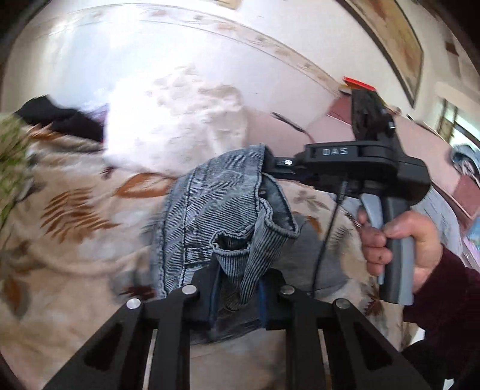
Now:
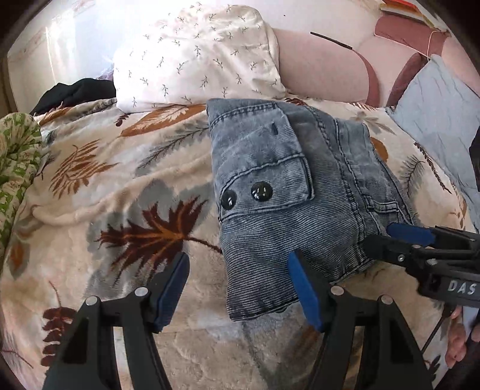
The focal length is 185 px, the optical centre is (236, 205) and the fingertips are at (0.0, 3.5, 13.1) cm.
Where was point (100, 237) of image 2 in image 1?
[126, 292]
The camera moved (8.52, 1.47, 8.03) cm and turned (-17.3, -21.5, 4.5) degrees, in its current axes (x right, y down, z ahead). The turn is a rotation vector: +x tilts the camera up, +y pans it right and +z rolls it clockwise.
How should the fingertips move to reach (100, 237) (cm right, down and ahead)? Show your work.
Same point in image 1: (126, 292)
Lens distortion: too large to triangulate
Depth ≈ 14.2 cm
Right of the camera ≈ -13.3 cm
Down from the camera ≈ 3.1 cm
Offset = (right, down, depth) − fingertips = (-13.3, 3.1, 14.2) − (0.0, 3.5, 13.1) = (-13.3, -0.4, 1.1) cm
Is that point where the fingertips would close? no
